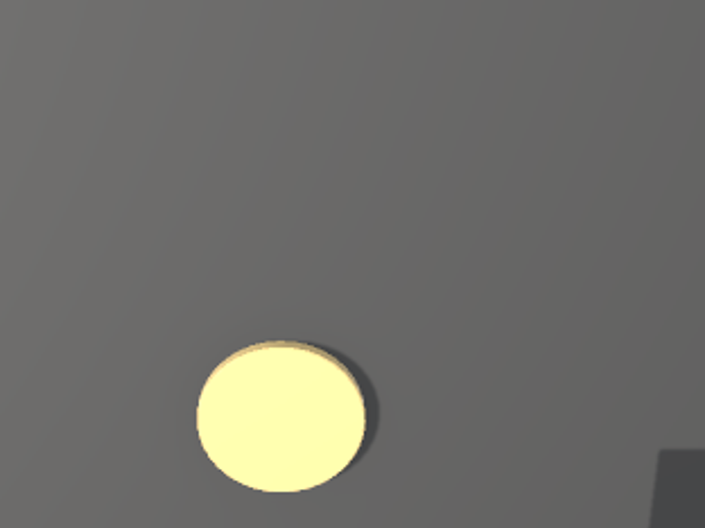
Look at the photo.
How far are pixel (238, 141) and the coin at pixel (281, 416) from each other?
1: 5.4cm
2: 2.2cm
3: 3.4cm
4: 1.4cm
3
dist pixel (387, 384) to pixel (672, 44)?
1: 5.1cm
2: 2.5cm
1
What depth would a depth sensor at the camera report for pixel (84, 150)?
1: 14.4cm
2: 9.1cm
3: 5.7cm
1
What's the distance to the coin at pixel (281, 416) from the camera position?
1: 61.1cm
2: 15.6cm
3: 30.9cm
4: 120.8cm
2
